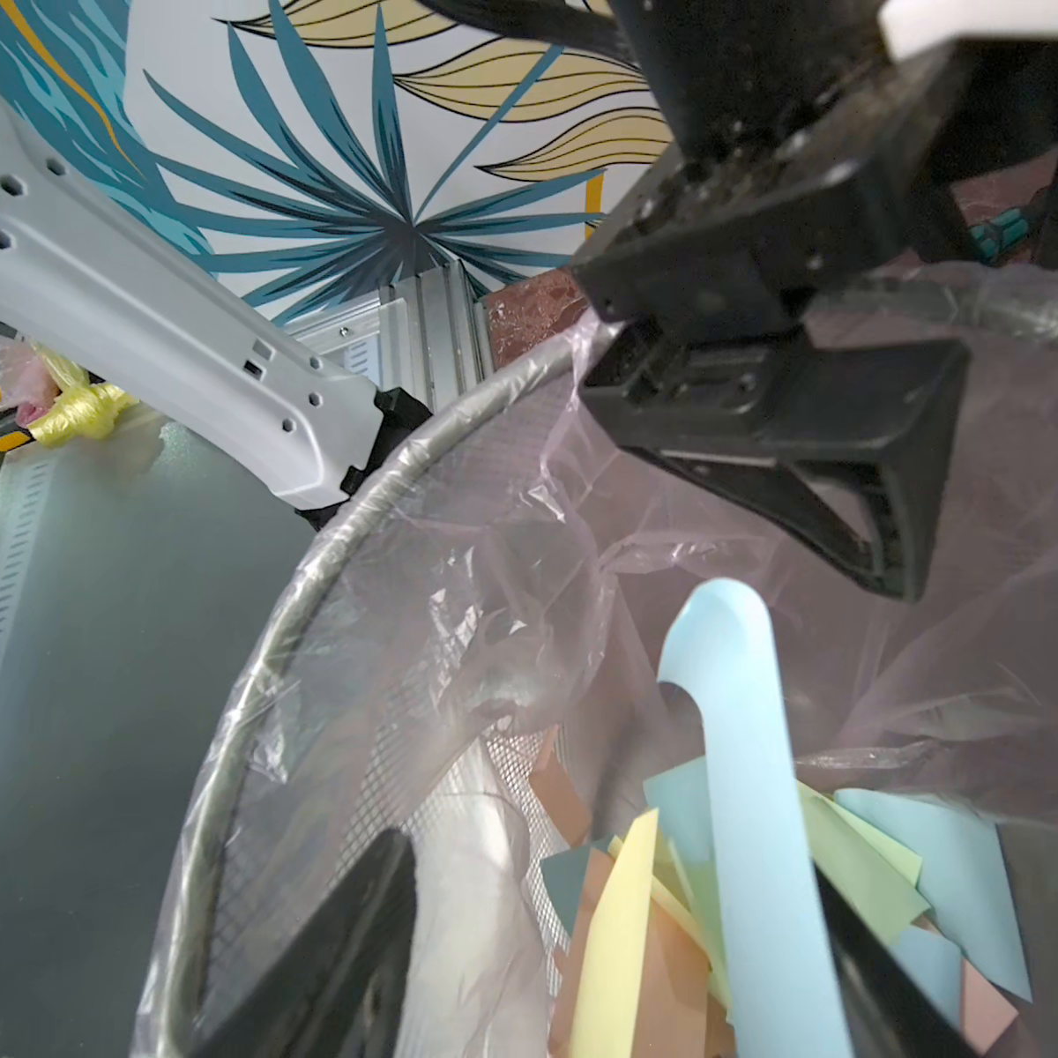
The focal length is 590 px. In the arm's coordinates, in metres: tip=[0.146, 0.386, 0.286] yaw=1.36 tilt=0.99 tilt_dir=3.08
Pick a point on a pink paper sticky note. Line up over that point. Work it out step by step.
Pink paper sticky note: pixel (989, 1011)
Where the gripper would land: (667, 867)
Error right in the image ≈ 0.103 m
Error up in the image ≈ -0.039 m
Image right, in the arm's axes = (cos(yaw), sin(yaw)) = (cos(1.36), sin(1.36)) = (0.209, 0.978)
Image up, in the arm's axes = (-sin(yaw), cos(yaw)) = (-0.978, 0.209)
Move = error right × image right + error up × image up = 0.103 × (0.209, 0.978) + (-0.039) × (-0.978, 0.209) = (0.060, 0.093) m
New position = tip + move = (0.146, 0.386) + (0.060, 0.093) = (0.206, 0.479) m
Length of the move = √(0.060² + 0.093²) = 0.111 m
Lined up to begin with (within 0.02 m)? 0.111 ≥ 0.02, so no
